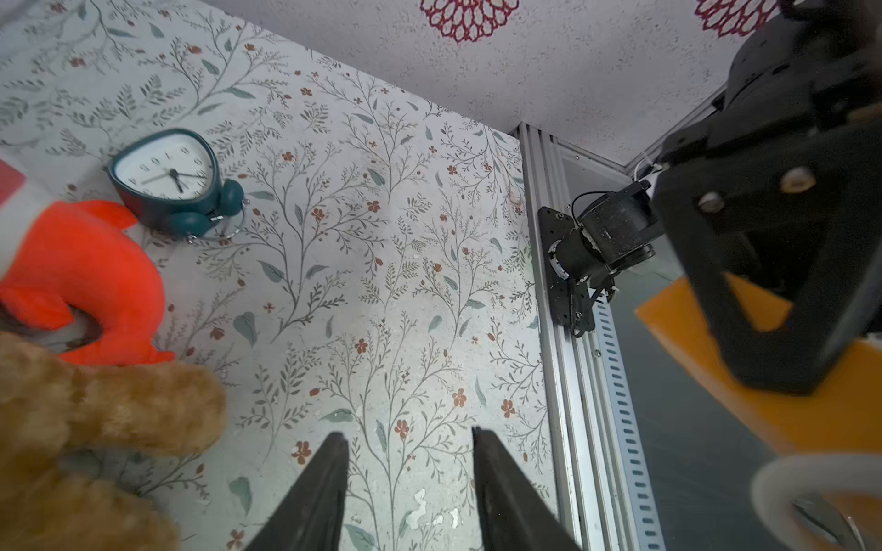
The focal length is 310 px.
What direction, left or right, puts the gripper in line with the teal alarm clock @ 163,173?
Left, as far as I can tell.
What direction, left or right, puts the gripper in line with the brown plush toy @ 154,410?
Left, as far as I can tell.
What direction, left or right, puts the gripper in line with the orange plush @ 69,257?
Left, as far as I can tell.
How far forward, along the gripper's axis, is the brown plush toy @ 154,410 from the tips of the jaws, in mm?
81 millimetres more.
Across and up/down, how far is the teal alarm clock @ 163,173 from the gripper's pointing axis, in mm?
Move 233 millimetres left and 37 millimetres up.
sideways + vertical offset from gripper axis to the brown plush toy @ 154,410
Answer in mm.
Move the gripper 175 millimetres left and 80 millimetres down.
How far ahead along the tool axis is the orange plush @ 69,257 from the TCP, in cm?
I'd say 13.8 centimetres.
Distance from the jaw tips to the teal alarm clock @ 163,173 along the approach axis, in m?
About 0.227 metres.
